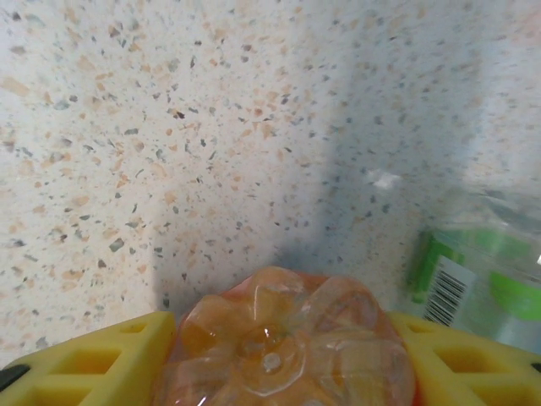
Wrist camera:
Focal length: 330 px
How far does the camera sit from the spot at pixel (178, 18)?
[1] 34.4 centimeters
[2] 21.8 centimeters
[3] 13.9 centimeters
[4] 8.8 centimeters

4

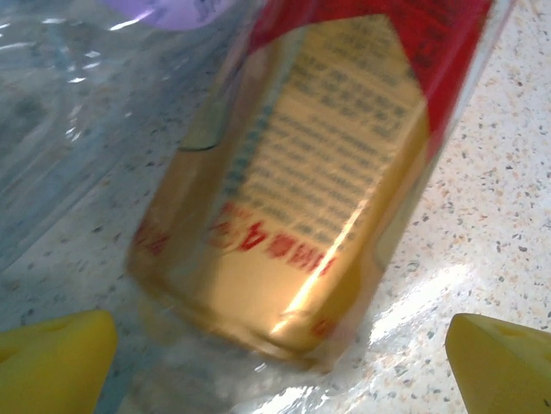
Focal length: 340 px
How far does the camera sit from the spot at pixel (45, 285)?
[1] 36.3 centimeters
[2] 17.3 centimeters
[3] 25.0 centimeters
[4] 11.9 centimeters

4

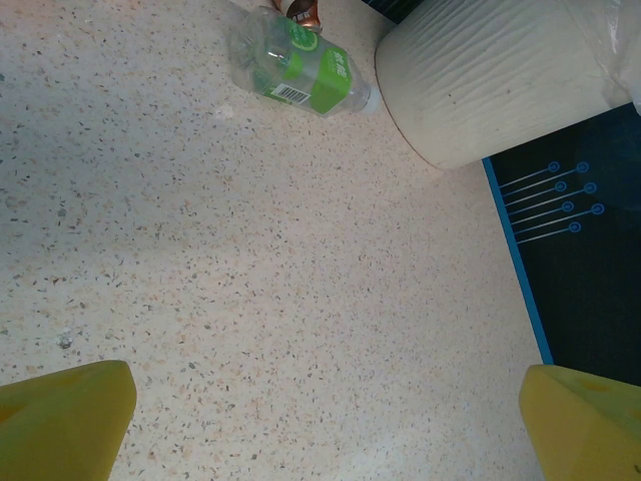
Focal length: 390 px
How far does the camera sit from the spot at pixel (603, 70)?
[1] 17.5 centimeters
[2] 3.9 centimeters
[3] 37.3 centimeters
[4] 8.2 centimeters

3

